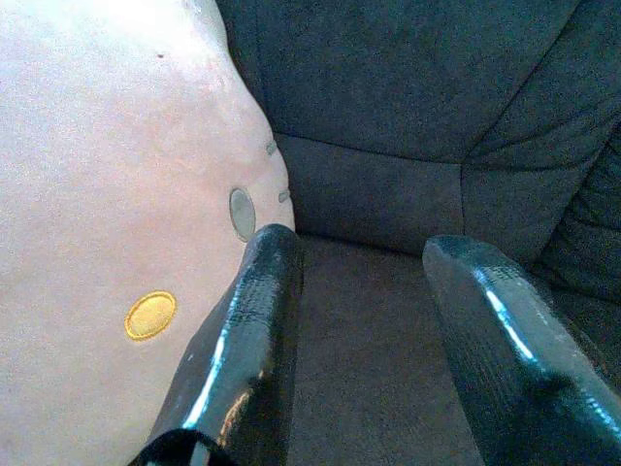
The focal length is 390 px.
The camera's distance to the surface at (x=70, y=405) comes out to 18 centimeters.
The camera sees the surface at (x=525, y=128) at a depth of 37 centimeters.
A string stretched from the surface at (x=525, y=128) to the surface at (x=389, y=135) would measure 13 centimeters.
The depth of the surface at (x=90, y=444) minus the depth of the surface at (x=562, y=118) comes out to -17 centimeters.
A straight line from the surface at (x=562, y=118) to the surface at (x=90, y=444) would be 43 centimeters long.
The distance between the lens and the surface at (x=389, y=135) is 39 centimeters.
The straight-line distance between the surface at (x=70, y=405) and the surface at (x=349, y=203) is 30 centimeters.
